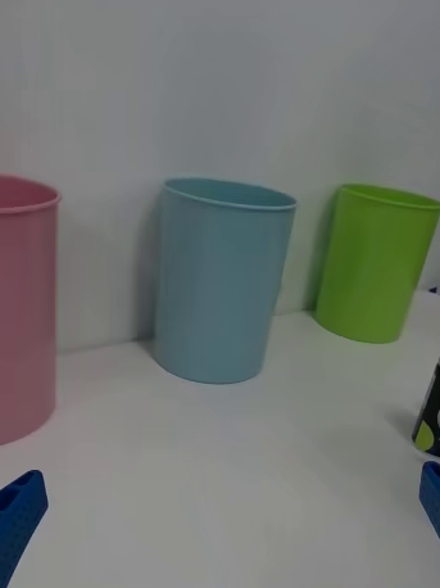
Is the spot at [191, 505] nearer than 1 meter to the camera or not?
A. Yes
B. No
A. Yes
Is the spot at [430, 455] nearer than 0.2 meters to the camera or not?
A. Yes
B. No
B. No
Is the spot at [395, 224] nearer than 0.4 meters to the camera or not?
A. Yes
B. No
B. No
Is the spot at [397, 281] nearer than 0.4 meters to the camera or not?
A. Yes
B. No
B. No
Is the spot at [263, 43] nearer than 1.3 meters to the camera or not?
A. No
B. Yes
B. Yes
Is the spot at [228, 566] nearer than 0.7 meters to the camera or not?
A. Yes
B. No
A. Yes
